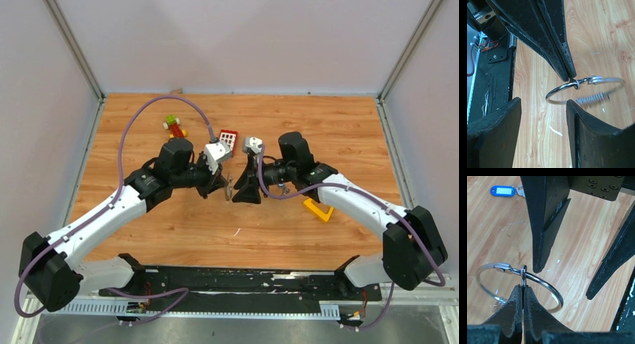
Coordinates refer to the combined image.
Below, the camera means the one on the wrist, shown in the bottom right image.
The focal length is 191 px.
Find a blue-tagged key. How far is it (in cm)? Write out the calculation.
Pixel: (504, 190)
Edges: (490, 190), (515, 191)
Apparent size = sqrt((515 - 490)^2 + (191 - 190)^2) = 25 px
Physical size: about 5.0 cm
Distance from the camera = focal length * physical size / apparent size = 191 * 5.0 / 25 = 38.2 cm
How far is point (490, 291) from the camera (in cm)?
33.4
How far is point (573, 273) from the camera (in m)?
0.353
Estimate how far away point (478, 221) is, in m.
0.356
